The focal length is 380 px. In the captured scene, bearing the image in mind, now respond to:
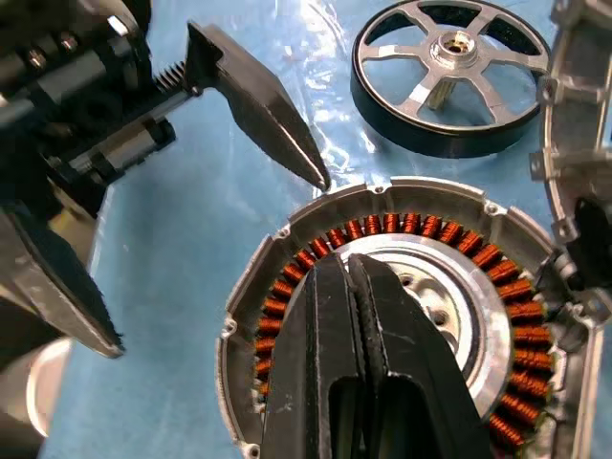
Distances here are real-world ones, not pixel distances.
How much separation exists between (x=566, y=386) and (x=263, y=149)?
11.0cm

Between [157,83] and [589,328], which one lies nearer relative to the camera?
[589,328]

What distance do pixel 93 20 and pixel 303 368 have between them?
0.380ft

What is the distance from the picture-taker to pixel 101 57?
11.3cm

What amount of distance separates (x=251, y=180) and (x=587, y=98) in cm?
15.3

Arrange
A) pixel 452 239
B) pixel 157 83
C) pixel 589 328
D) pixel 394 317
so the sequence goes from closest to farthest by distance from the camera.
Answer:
pixel 394 317
pixel 589 328
pixel 452 239
pixel 157 83

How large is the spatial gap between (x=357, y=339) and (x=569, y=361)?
6.7 cm

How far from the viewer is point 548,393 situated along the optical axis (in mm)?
89

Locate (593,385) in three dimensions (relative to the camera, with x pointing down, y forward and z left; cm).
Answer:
(3.4, 8.3, -6.4)

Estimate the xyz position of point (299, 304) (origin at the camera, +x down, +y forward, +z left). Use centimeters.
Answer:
(1.5, 7.5, 0.1)

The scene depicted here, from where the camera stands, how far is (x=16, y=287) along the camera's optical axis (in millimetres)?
92

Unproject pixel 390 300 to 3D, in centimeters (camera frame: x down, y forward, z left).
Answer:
(1.2, 6.8, -1.6)

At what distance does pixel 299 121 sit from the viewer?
0.12m

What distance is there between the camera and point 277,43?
0.26m

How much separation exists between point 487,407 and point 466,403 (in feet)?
0.14

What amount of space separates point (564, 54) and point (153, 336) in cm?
17.8

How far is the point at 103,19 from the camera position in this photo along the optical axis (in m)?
0.11

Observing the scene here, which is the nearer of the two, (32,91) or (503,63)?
(32,91)

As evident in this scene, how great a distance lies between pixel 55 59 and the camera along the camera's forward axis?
0.11 meters

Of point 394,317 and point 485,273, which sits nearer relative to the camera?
point 394,317

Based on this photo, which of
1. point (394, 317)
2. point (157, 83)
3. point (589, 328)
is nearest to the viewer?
point (394, 317)

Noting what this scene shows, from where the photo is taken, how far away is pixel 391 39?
0.19 meters

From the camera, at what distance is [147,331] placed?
0.17 metres
